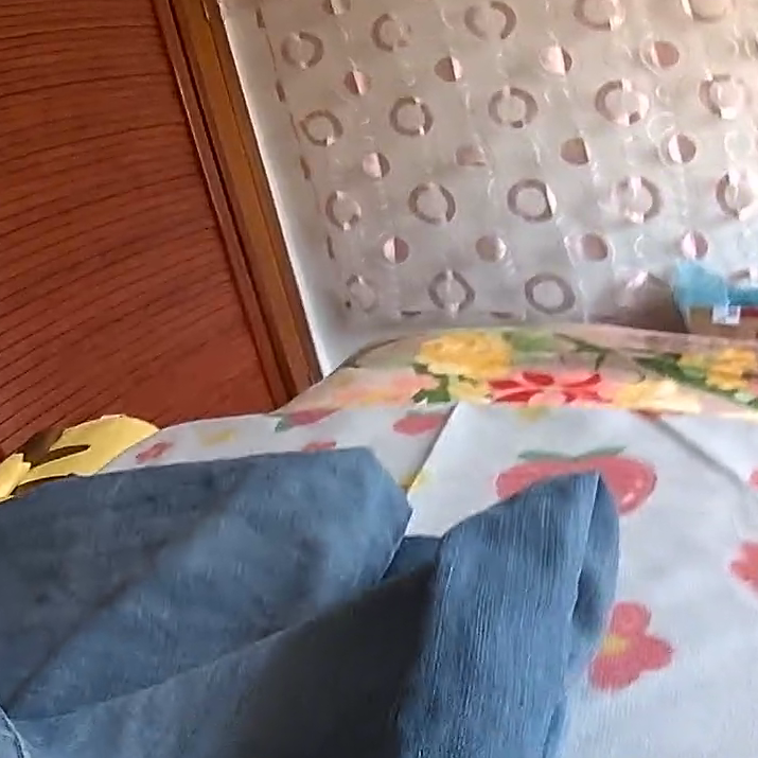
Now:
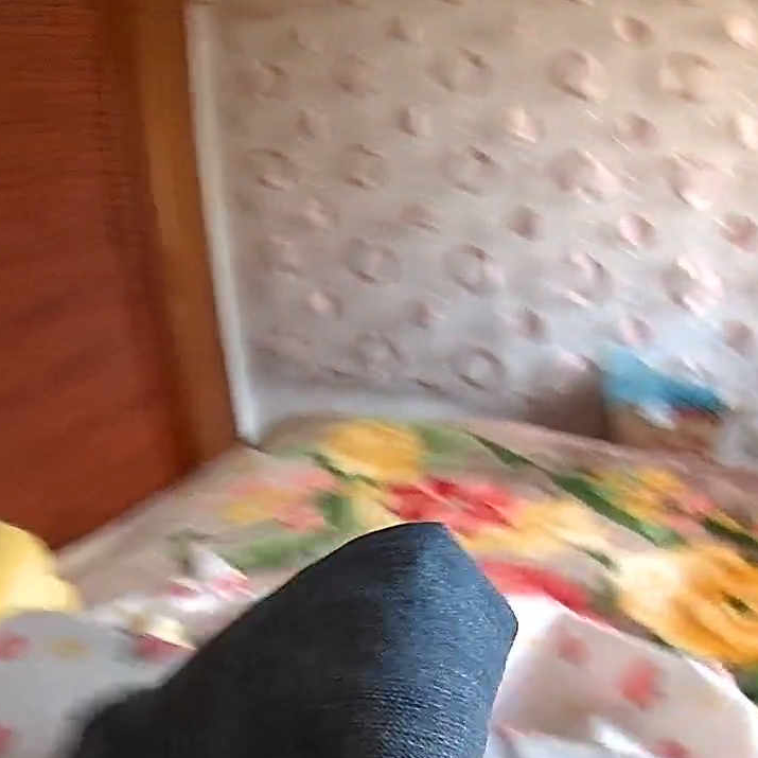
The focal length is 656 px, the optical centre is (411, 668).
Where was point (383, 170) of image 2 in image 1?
[430, 117]
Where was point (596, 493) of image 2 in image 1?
[682, 370]
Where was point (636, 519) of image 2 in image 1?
[723, 389]
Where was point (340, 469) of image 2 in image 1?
[436, 372]
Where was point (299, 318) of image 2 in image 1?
[369, 265]
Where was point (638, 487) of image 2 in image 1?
[720, 363]
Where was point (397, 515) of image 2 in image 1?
[502, 406]
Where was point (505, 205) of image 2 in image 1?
[553, 137]
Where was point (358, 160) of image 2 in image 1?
[405, 110]
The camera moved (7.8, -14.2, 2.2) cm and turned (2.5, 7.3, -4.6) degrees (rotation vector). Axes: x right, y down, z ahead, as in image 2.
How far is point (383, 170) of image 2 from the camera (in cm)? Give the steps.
In image 1: (430, 117)
Lens distortion: too large to triangulate
Depth ≈ 145.6 cm
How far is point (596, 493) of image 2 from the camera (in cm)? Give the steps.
In image 1: (682, 370)
Lens distortion: too large to triangulate
Depth ≈ 111.3 cm
